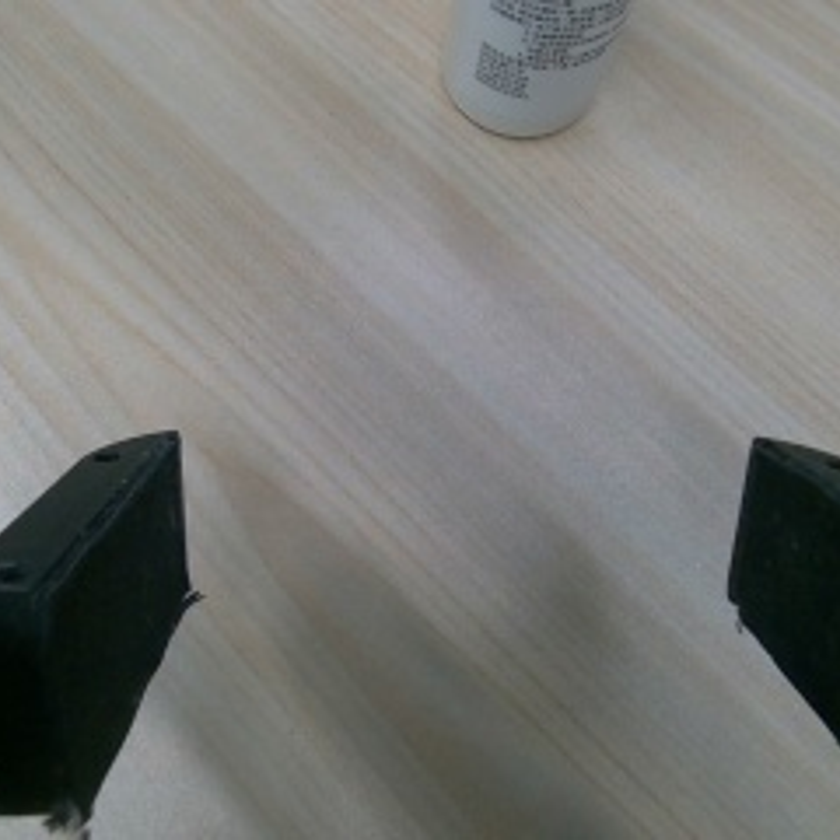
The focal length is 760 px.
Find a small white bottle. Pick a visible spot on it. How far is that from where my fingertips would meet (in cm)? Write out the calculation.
Where the fingertips would meet: pixel (444, 464), depth ≈ 11.2 cm
Small white bottle: pixel (526, 43), depth ≈ 12.4 cm
Forward = object depth − fingertip depth = 12.4 − 11.2 = 1.2 cm
Right of the fingertips ≈ 1.5 cm
Down from the fingertips ≈ -6.8 cm
Straight-line distance = √(forward² + right² + down²) = √(1.2² + 1.5² + (-6.8)²) = 7.1 cm
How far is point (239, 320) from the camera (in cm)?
13.5
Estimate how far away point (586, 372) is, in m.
0.136
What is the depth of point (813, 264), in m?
0.144
